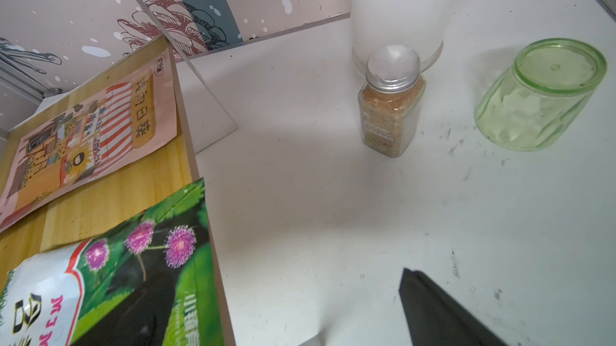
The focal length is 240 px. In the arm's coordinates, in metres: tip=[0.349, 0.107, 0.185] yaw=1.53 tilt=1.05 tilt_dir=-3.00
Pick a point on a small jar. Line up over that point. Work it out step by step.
Small jar: pixel (391, 92)
Where the gripper would land: (339, 299)
Error right in the image: about 0.070 m
Error up in the image: about 0.138 m
Image right, in the arm's axes = (cos(yaw), sin(yaw)) = (cos(1.53), sin(1.53)) = (0.041, 0.999)
Image up, in the arm's axes = (-sin(yaw), cos(yaw)) = (-0.999, 0.041)
Move = error right * image right + error up * image up = 0.070 * (0.041, 0.999) + 0.138 * (-0.999, 0.041) = (-0.135, 0.076) m
Target = tip + move = (0.349, 0.107) + (-0.135, 0.076) = (0.214, 0.183) m
Distance to move = sqrt((-0.135)^2 + 0.076^2) = 0.155 m
Lined up before moving (within 0.02 m)? 0.155 >= 0.02, so no
